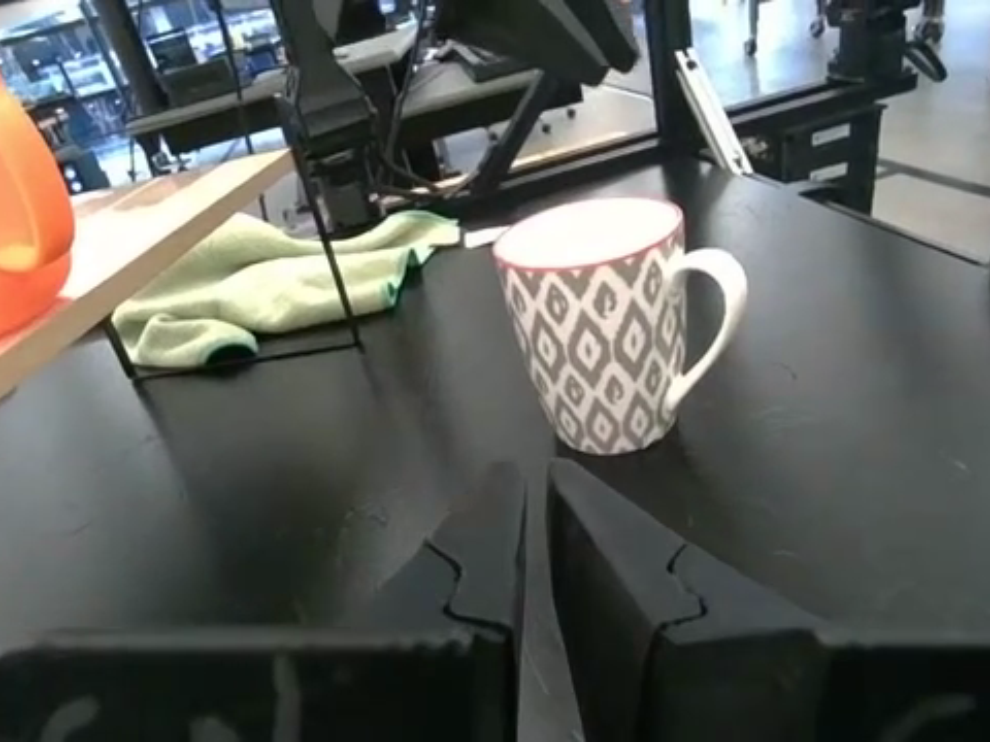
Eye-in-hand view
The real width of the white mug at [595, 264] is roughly 0.10 meters.
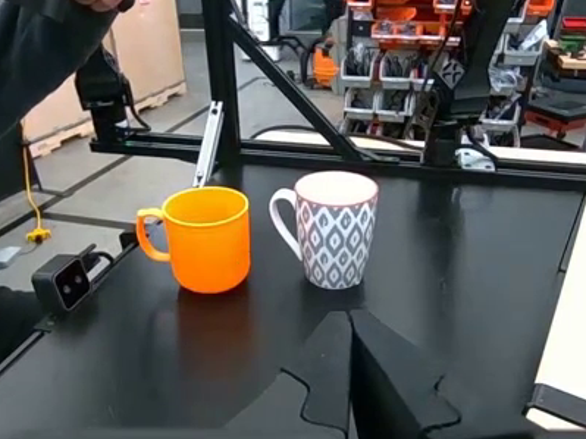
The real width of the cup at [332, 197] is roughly 0.11 meters.
